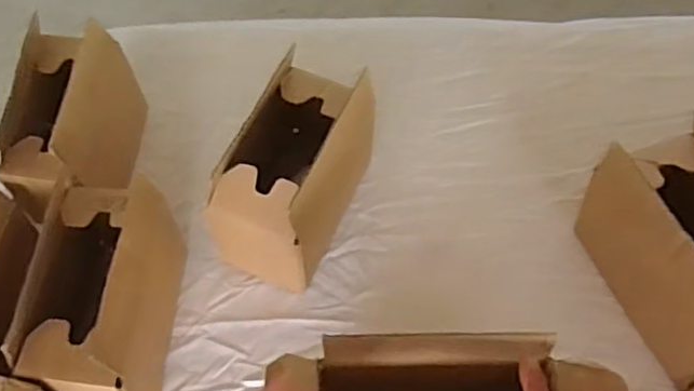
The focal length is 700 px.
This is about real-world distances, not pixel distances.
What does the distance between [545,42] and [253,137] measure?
1.261 ft

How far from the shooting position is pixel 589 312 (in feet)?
2.322

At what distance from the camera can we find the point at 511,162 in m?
0.783

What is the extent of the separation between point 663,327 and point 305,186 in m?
0.343

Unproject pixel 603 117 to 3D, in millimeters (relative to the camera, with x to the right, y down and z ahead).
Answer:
(281, -88, 801)

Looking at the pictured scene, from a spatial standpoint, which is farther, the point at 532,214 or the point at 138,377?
the point at 532,214

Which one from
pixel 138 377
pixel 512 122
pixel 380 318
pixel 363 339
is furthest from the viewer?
pixel 512 122

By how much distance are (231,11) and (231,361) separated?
1.305 metres

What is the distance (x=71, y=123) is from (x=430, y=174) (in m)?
0.381

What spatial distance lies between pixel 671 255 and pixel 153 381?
1.494ft

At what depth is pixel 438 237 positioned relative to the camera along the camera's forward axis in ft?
2.473

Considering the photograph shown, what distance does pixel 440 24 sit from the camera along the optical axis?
0.841m

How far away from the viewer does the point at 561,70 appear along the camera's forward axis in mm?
815

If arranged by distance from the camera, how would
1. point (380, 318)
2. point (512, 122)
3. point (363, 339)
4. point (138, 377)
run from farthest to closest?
point (512, 122)
point (380, 318)
point (138, 377)
point (363, 339)

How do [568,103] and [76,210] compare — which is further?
[568,103]

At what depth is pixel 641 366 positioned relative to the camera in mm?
683

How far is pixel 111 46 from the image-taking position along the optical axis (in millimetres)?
732

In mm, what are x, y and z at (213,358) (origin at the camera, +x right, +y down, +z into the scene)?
(-133, 159, 693)

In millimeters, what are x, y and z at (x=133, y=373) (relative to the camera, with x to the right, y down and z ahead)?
(-181, 149, 588)

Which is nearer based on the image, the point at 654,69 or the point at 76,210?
the point at 76,210

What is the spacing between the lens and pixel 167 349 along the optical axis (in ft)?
2.276

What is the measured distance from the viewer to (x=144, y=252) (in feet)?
1.996

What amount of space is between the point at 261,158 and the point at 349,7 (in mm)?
1227
